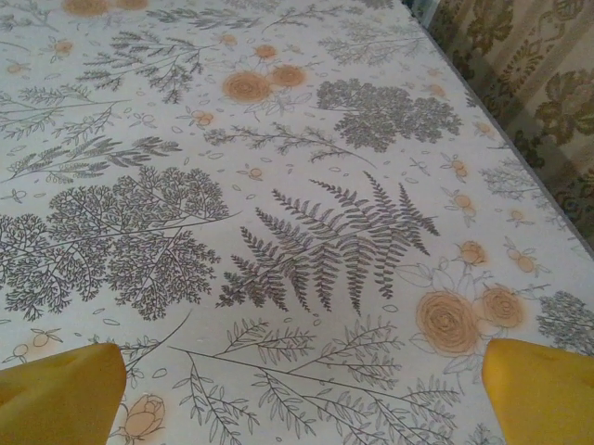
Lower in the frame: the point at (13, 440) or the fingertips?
The point at (13, 440) is lower in the frame.
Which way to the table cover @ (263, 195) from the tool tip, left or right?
I'd say left.
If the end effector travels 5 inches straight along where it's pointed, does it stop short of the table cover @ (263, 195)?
Yes
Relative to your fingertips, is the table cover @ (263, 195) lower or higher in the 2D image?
The table cover @ (263, 195) is higher in the 2D image.
